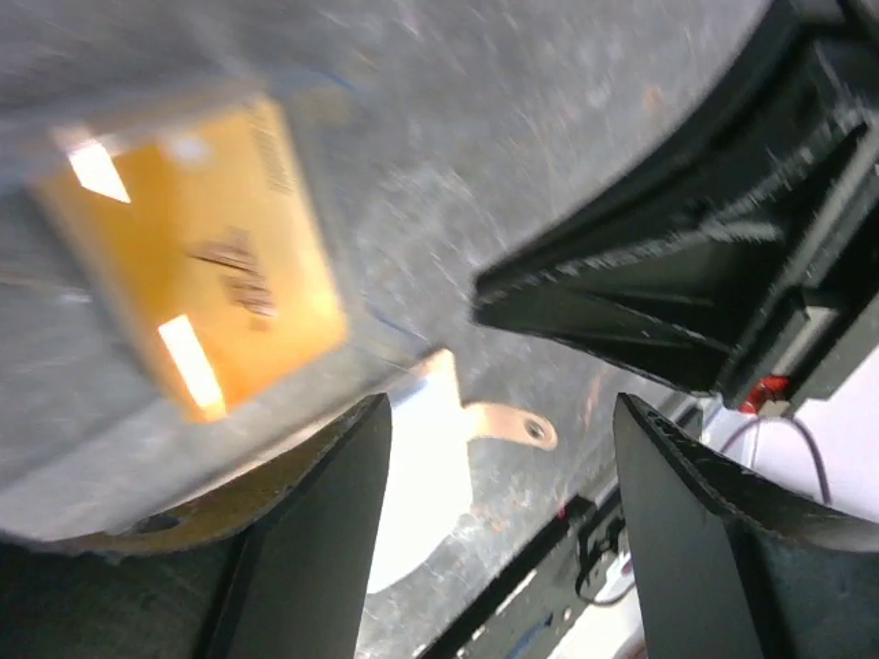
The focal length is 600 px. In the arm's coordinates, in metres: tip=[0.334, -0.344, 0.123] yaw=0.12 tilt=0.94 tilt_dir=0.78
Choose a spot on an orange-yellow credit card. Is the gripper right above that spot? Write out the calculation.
Orange-yellow credit card: at (181, 213)
Spot straight below the gripper: (324, 329)
Offset right in the image: about -0.039 m
Offset up in the image: about 0.044 m
Image right, in the arm's axes = (cos(yaw), sin(yaw)) = (cos(0.12), sin(0.12)) = (0.993, 0.120)
Image up, in the arm's axes = (-sin(yaw), cos(yaw)) = (-0.120, 0.993)
Move = offset right * image right + offset up * image up = -0.039 * (0.993, 0.120) + 0.044 * (-0.120, 0.993) = (-0.044, 0.039) m
Goal = tip + move = (0.334, -0.344) + (-0.044, 0.039) = (0.290, -0.305) m
Length of the move = sqrt((-0.044)^2 + 0.039^2) = 0.059 m
Lined up (within 0.02 m)? 0.059 >= 0.02, so no
